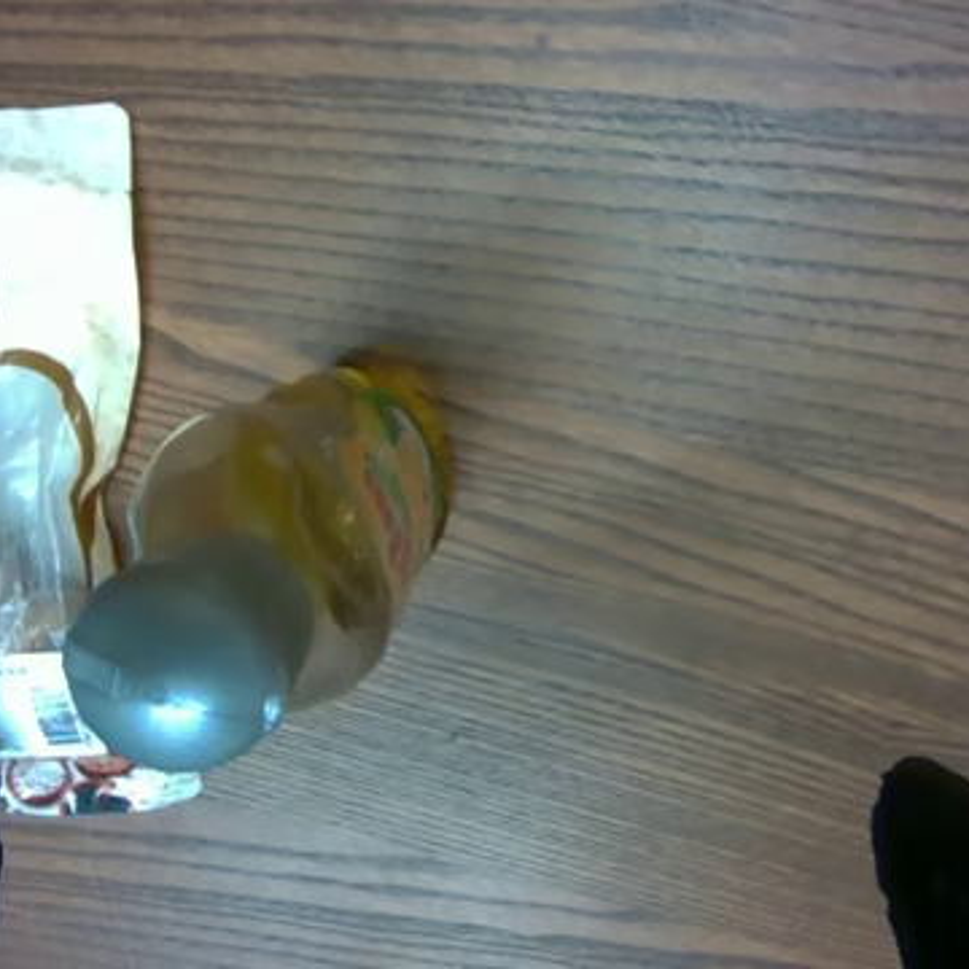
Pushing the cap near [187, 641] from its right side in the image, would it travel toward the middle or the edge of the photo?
the edge
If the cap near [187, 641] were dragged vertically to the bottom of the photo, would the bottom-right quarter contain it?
no
